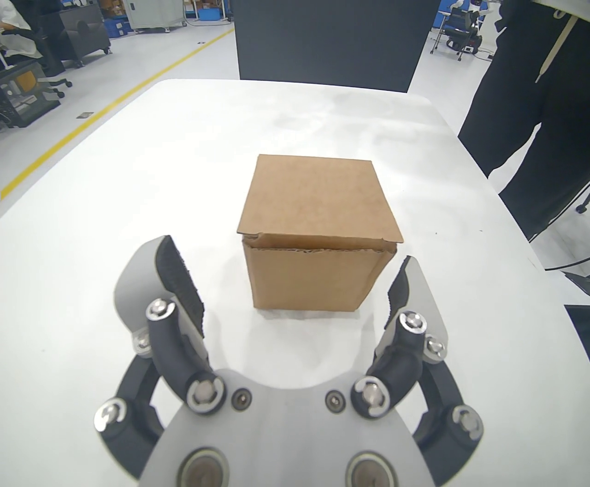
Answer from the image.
### which one closer to camera, the small brown cardboard carton at 318,234 or pixel 470,26?
the small brown cardboard carton at 318,234

### Need depth of pixel 59,388 from the camera. Round it.
14cm

### Depth reading at pixel 512,74? Round it.
46cm

### Please determine how far apart pixel 512,74 and the small brown cardboard carton at 318,234 are. Round it.
75cm

### Which is closer to the camera if you compare pixel 124,52 and pixel 506,452?
pixel 506,452

